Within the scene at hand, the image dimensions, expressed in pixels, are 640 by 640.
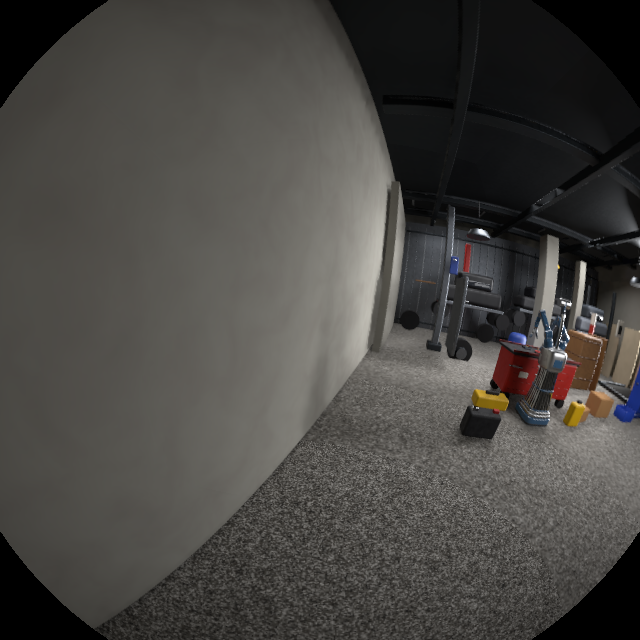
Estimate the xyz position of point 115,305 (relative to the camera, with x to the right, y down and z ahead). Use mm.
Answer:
(-536, -38, 438)

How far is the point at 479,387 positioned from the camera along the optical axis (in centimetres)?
318.9

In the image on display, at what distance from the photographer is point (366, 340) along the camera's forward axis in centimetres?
430.0

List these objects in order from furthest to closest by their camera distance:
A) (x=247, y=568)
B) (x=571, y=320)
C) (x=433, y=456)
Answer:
(x=571, y=320)
(x=433, y=456)
(x=247, y=568)

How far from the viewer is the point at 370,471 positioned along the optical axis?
157.0 centimetres

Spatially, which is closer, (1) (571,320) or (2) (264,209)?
(2) (264,209)

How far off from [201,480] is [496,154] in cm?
570.3

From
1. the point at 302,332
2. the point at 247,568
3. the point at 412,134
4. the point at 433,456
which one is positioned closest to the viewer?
the point at 247,568

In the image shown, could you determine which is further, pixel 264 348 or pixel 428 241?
pixel 428 241

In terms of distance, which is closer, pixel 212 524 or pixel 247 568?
pixel 247 568

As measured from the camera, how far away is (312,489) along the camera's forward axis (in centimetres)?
135.8

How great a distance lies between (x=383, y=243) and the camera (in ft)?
14.469

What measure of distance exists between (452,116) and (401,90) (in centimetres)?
81.0

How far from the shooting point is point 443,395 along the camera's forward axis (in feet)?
9.624

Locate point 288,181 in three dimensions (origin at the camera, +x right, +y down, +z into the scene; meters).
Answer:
(-0.165, -0.727, 1.056)

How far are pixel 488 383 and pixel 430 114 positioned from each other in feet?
14.501

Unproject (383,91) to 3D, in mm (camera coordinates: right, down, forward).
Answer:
(896, -3224, 2026)

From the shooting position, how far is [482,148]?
2625mm

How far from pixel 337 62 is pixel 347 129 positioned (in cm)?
73.0

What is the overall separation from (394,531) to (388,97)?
437.3 cm

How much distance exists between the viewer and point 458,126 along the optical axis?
6.121 feet

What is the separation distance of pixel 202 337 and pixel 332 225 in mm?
1364

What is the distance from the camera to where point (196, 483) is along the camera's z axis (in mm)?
758
